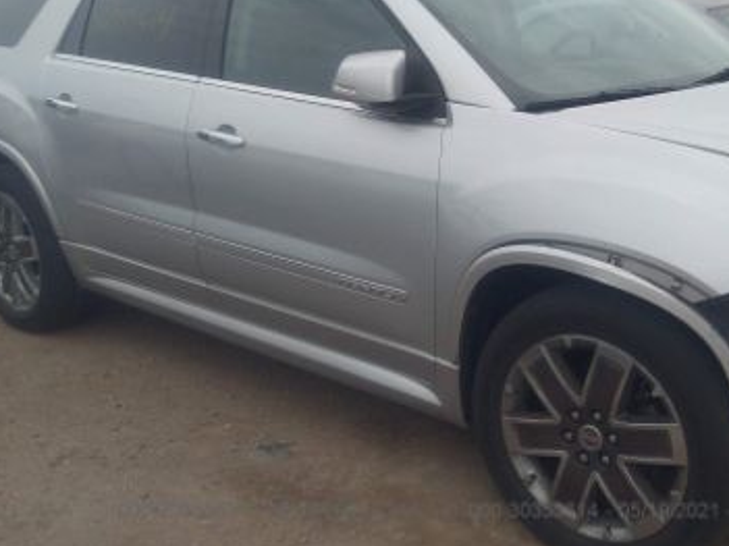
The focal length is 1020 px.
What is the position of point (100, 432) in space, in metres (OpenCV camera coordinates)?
(-1.00, 0.61, 4.01)

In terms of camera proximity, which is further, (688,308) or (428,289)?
(428,289)

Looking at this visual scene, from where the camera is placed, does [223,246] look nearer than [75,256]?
Yes

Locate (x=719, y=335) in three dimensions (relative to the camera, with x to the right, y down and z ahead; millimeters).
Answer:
(873, 154, 2440)

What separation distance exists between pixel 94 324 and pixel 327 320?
2.04 m

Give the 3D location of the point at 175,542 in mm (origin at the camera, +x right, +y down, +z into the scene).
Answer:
(-579, 834, 3220)

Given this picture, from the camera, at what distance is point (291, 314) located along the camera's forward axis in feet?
11.8

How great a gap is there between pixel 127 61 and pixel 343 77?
4.69 feet

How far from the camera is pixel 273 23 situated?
3618 millimetres

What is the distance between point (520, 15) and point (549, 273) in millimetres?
1002

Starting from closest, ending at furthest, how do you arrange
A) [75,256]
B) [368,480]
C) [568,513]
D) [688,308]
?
[688,308] < [568,513] < [368,480] < [75,256]

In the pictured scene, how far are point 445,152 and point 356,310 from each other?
646 millimetres

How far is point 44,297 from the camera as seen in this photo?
15.8 feet

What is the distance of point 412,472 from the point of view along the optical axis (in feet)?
11.7

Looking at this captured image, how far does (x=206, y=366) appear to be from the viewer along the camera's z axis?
4571mm

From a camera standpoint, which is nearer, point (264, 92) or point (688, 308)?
point (688, 308)

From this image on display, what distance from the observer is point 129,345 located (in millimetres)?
4852

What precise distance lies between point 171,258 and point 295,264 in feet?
2.49

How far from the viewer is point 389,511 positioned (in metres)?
3.32

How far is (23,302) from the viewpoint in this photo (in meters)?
4.99

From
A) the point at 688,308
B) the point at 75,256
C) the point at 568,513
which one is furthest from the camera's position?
the point at 75,256

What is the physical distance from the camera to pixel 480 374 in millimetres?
2996

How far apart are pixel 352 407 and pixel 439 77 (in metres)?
1.54
